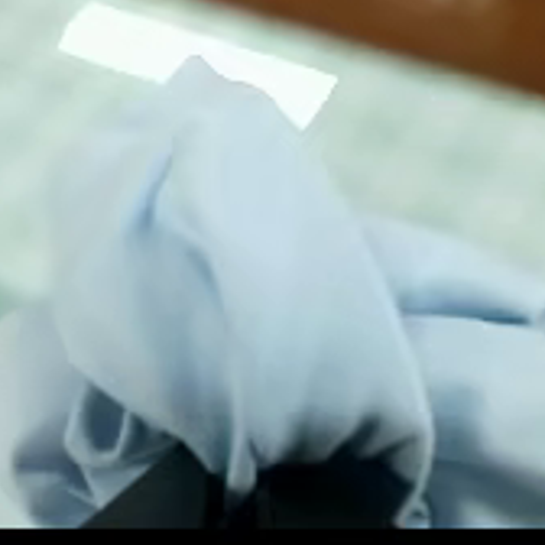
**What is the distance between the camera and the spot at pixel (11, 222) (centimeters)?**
I'd estimate 66.0 cm.

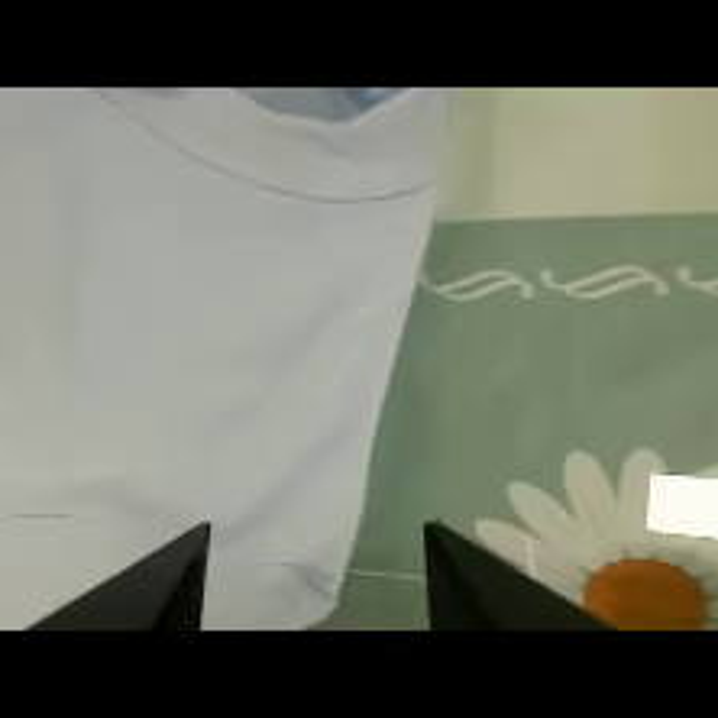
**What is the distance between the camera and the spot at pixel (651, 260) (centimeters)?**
I'd estimate 22.5 cm.

